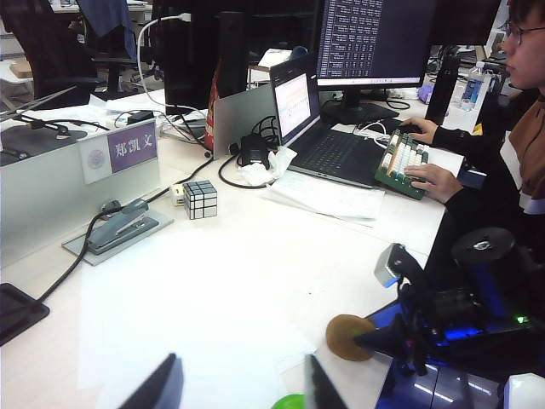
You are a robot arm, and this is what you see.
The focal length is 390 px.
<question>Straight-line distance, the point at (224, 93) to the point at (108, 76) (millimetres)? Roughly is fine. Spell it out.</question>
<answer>One thousand six hundred thirty-nine millimetres.</answer>
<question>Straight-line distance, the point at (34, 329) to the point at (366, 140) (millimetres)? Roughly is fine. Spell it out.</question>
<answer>One thousand thirty-eight millimetres.</answer>
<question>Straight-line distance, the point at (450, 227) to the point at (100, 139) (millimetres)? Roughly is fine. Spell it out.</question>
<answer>Eight hundred forty-four millimetres.</answer>
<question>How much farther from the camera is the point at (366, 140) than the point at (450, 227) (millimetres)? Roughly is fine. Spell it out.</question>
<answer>Two hundred sixty-five millimetres.</answer>
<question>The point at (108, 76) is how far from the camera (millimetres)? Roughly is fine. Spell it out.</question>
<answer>Two thousand four hundred twenty millimetres.</answer>
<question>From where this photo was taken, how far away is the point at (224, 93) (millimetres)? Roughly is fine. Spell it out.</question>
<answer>One thousand one hundred thirty-eight millimetres.</answer>
